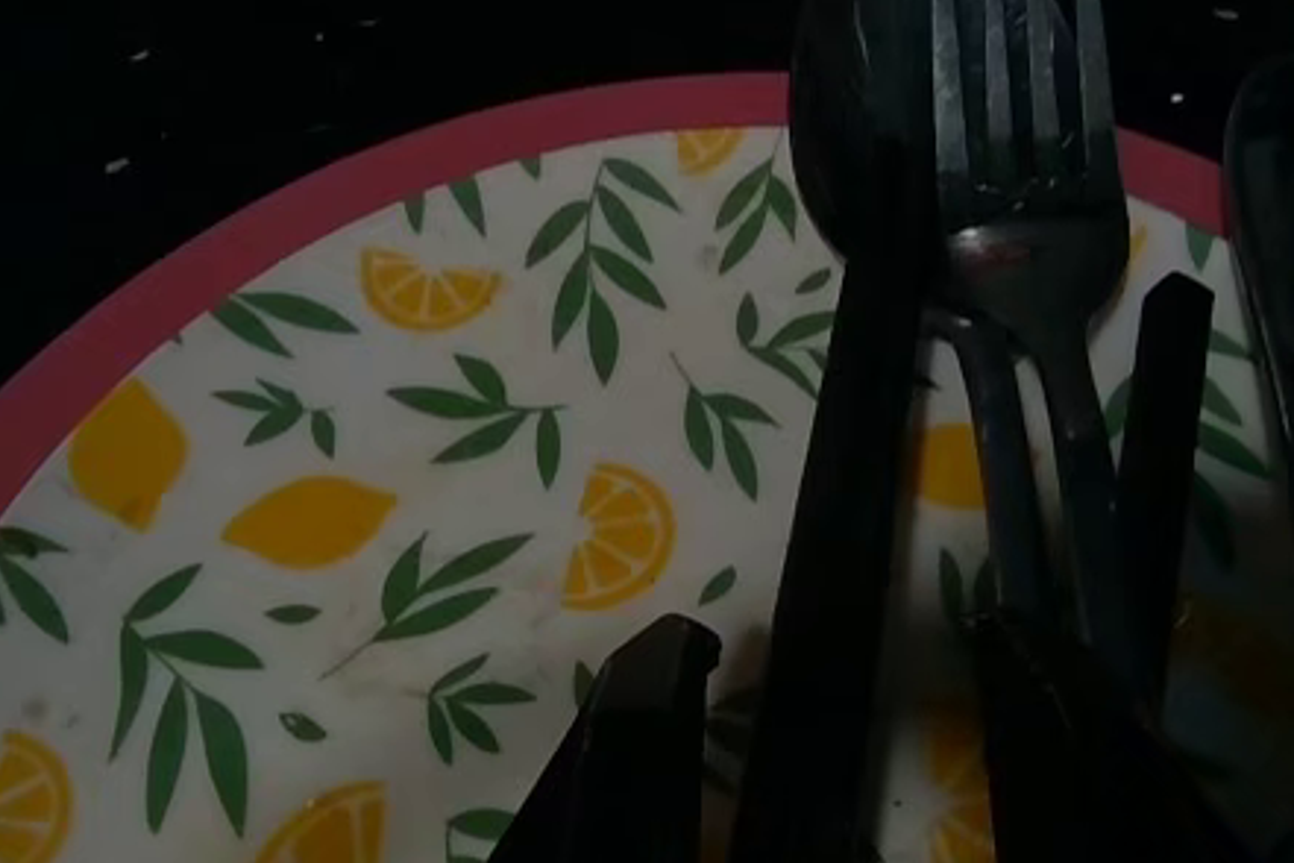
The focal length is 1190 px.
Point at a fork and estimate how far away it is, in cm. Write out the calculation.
Pixel: (1034, 215)
Edges: (956, 282), (1125, 263)
Size in pixels = √((1125 − 956)² + (282 − 263)²) = 170 px
Real size ≈ 2.2 cm
Depth = focal length × real size / size in pixels = 1190 × 2.2 / 170 = 15.4 cm
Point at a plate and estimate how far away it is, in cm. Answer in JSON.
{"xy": [218, 647], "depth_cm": 14.1}
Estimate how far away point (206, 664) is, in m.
0.14
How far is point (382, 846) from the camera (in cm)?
12.9
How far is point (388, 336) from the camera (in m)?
0.16
